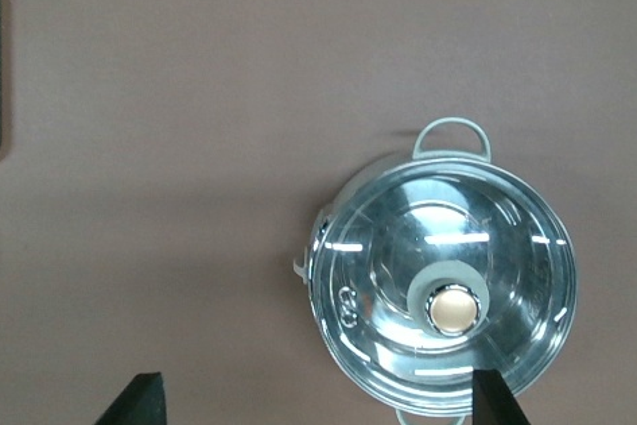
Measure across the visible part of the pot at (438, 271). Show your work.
True size ≈ 23.8 cm
Edge pixels: (338, 364), (543, 199)
Size in the image = √((543 - 338)² + (364 - 199)²) = 263 px
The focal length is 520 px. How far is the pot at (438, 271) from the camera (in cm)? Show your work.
Distance = focal length · true size / size in the image = 520 · 23.8 / 263 = 47.1 cm
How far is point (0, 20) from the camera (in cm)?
58.7
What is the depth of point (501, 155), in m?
0.591
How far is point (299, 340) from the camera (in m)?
0.618
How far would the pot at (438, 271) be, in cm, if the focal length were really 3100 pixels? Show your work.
Distance = focal length · true size / size in the image = 3100 · 23.8 / 263 = 280.5 cm
